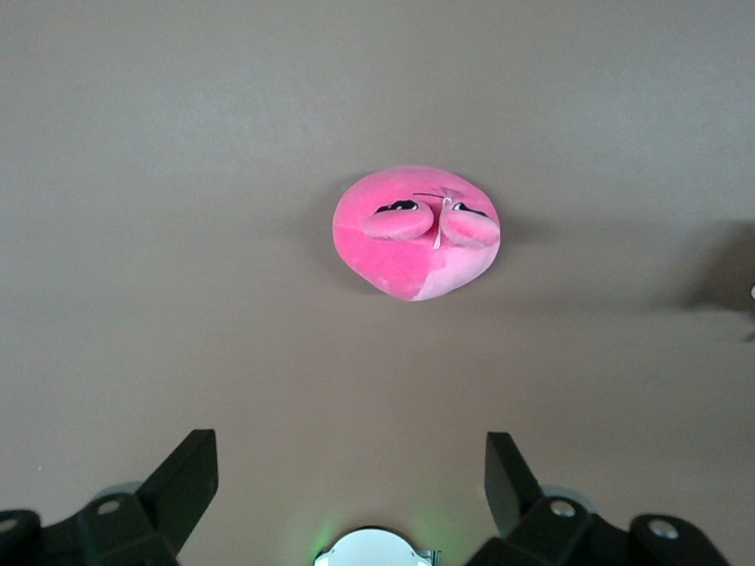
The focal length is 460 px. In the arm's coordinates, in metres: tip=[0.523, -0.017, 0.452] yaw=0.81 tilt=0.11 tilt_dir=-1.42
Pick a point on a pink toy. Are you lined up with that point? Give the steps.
Pink toy: at (415, 229)
Spot straight below the gripper: (392, 293)
Error right in the image ≈ 0.024 m
Error up in the image ≈ 0.069 m
Image right, in the arm's axes = (cos(yaw), sin(yaw)) = (cos(0.81), sin(0.81)) = (0.689, 0.724)
Image up, in the arm's axes = (-sin(yaw), cos(yaw)) = (-0.724, 0.689)
Move = error right × image right + error up × image up = 0.024 × (0.689, 0.724) + 0.069 × (-0.724, 0.689) = (-0.033, 0.065) m
New position = tip + move = (0.523, -0.017) + (-0.033, 0.065) = (0.490, 0.048) m
Length of the move = √((-0.033)² + 0.065²) = 0.073 m
Lined up (within 0.02 m)? 0.073 ≥ 0.02, so no
